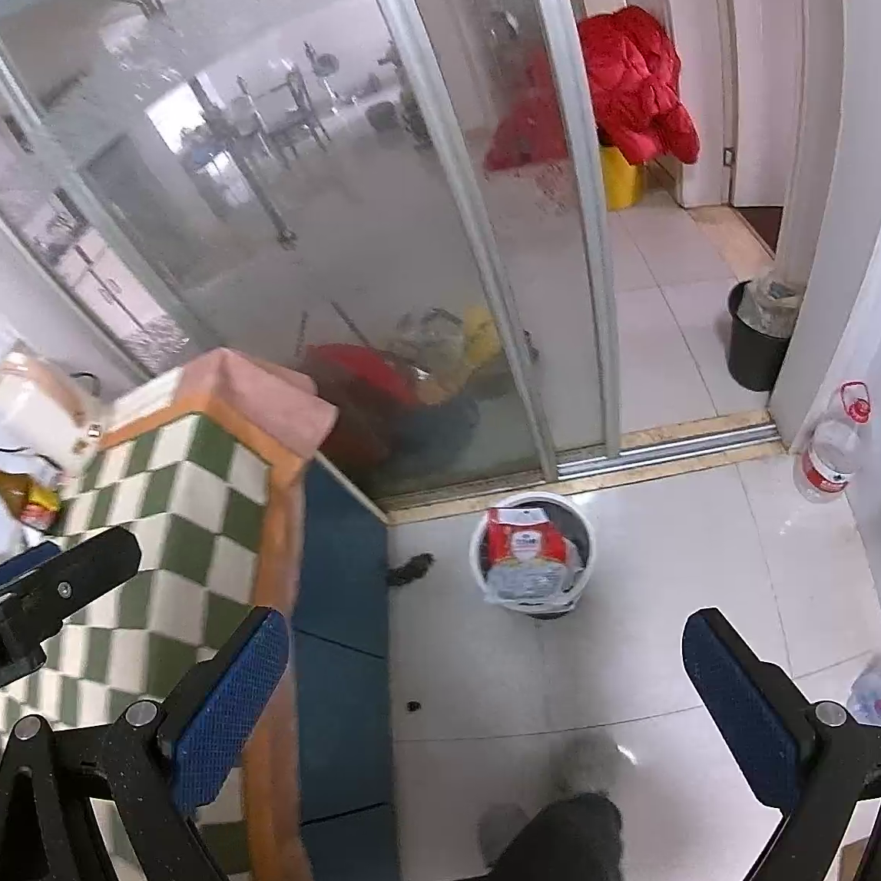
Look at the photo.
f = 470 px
How wide does the white round trash bin seen at <584, 534> measure? Answer in inches.
9.6
Estimate the distance from the camera to the black bin seen at <757, 339>. Answer in inches.
40.7
How far apart are the black bin seen at <757, 339> and the white round trash bin seen at <584, 534> in real space, point to point? Answer in inches.
27.7
Depth to the white round trash bin seen at <584, 534>, please. Answer in inches.
35.5
